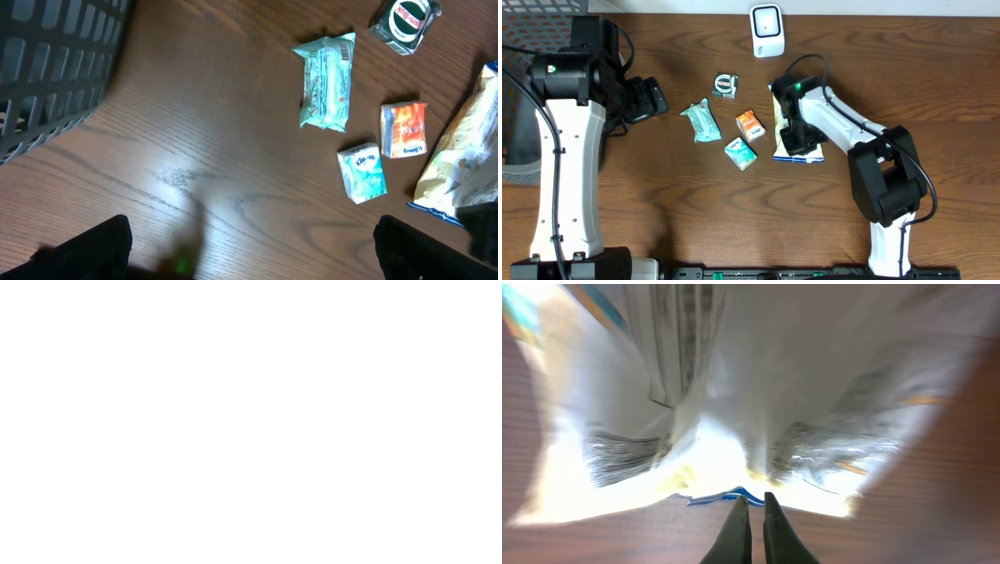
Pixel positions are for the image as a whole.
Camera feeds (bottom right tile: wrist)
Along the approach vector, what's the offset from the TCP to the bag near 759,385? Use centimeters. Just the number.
2.8

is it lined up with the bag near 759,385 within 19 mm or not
Nope

